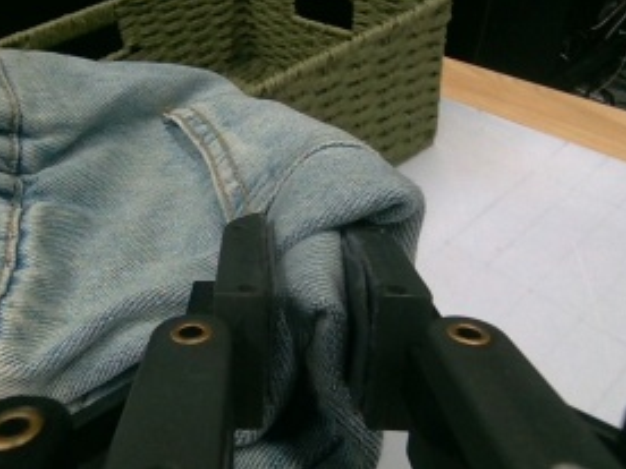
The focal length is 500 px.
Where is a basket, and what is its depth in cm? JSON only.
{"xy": [293, 28], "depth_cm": 47.6}
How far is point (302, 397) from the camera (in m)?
0.098
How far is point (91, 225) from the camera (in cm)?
14.5
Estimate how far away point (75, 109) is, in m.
0.157
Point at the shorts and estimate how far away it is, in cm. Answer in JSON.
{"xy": [10, 198], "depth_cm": 14.4}
